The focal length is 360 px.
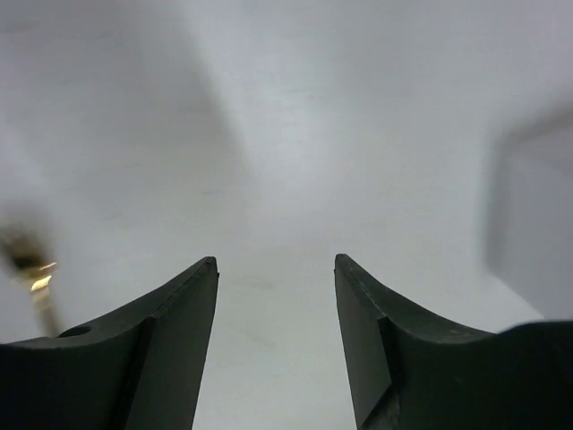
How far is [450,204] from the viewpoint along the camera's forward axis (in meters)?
0.30

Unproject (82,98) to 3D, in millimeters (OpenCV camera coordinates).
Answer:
(-115, -66, 196)

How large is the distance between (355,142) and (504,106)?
0.13 metres

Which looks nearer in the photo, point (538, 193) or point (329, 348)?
point (538, 193)

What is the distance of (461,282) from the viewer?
1.144 ft

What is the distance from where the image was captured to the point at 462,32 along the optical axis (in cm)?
23.8

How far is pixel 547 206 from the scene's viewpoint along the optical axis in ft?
0.77

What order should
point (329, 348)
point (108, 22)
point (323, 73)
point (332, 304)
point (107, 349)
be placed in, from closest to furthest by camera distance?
1. point (107, 349)
2. point (108, 22)
3. point (323, 73)
4. point (332, 304)
5. point (329, 348)

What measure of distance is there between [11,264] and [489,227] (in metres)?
0.36

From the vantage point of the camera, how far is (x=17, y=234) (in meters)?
0.22

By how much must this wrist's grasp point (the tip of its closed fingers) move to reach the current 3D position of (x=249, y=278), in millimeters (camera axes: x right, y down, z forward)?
(-25, 28, 129)

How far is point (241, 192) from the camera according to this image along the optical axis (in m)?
0.24

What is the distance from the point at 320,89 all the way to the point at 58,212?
183 mm

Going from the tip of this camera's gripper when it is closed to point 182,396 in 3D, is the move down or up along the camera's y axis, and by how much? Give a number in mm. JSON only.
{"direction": "down", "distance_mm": 32}

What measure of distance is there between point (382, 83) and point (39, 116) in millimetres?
209

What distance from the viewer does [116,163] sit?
0.706 ft

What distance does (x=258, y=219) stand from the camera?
258mm

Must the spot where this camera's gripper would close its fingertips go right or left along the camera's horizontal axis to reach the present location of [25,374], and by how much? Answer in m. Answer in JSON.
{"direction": "left", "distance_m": 0.029}

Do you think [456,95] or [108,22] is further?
[456,95]

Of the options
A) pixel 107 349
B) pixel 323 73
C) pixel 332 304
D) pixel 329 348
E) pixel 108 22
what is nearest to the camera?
pixel 107 349

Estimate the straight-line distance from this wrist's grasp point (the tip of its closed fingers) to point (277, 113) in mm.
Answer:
117

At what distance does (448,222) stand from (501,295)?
0.448 feet

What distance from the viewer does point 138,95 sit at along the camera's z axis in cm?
20.2

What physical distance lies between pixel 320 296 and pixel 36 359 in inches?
10.77

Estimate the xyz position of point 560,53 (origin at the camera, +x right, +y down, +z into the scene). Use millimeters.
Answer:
(206, -124, 265)

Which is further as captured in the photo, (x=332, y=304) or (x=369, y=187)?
(x=332, y=304)

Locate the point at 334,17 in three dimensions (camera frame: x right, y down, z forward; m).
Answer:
(0.028, -0.121, 0.213)
